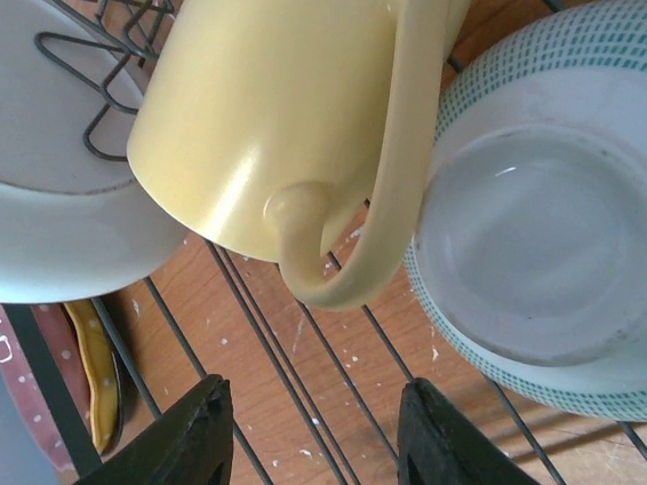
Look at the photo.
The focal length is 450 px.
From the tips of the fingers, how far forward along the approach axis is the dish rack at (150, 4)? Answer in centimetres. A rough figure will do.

23

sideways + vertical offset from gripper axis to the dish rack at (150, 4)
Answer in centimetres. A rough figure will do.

10 to the left / 8 up

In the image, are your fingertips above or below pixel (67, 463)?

above

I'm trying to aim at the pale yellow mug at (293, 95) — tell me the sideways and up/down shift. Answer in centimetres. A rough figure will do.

1 to the left / 5 up

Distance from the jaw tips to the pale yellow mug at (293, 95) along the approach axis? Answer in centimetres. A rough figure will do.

5

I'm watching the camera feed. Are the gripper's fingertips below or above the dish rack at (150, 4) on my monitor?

below

